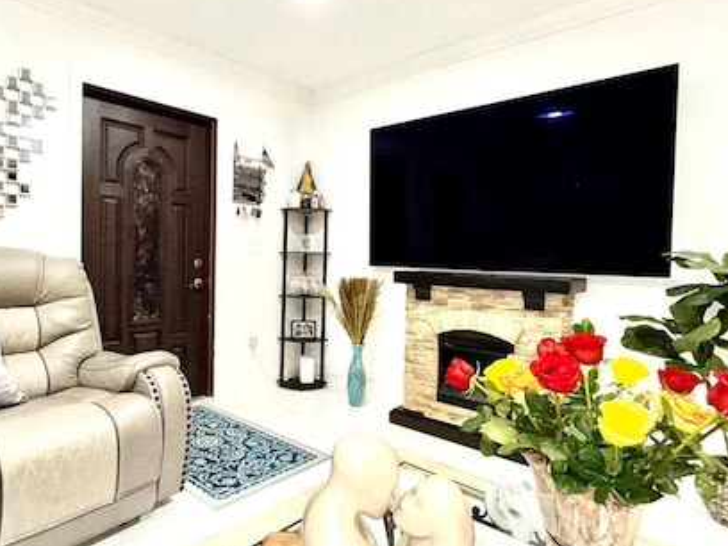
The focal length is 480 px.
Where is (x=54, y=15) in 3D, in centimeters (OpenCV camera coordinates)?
(-166, -138, 235)

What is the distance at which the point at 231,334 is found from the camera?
3.41 meters

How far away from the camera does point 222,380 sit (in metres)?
3.36

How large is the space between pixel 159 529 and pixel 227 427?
3.33 feet

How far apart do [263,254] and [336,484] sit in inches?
116

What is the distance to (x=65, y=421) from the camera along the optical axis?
147 cm

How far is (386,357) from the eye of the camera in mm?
3513

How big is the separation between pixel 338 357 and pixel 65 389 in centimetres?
218

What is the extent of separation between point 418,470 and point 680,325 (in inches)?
54.2

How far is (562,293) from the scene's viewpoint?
262 centimetres

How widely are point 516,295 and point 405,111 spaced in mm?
1502

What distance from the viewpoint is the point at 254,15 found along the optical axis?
2.62 meters

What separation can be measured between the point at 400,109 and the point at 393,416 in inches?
82.0

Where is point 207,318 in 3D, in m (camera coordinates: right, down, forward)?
(-1.12, 0.32, 3.28)

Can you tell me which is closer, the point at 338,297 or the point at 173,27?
the point at 173,27

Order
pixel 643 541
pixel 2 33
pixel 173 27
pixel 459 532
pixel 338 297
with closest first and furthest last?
pixel 459 532 < pixel 643 541 < pixel 2 33 < pixel 173 27 < pixel 338 297

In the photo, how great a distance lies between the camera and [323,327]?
3761 millimetres

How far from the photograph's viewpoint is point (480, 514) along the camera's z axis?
1.29 m

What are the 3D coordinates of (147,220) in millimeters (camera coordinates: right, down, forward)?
(-1395, -338, 2910)

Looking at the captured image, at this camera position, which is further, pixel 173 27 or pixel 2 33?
pixel 173 27

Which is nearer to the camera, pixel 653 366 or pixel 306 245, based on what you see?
pixel 653 366

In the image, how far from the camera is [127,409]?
1.63 meters

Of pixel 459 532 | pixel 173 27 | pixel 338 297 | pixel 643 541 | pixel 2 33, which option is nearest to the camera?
pixel 459 532
